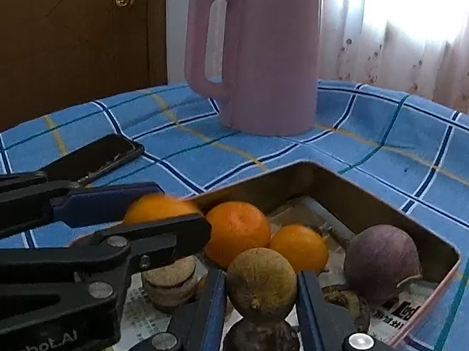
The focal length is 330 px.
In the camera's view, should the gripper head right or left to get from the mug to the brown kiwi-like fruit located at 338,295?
right
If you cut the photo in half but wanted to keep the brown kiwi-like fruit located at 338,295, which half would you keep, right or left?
right
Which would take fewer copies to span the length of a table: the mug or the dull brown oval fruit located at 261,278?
the mug
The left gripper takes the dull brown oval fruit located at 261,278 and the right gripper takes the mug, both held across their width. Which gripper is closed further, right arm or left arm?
left arm
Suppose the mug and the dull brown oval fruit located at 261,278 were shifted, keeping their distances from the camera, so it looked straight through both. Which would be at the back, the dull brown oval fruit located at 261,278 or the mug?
the mug
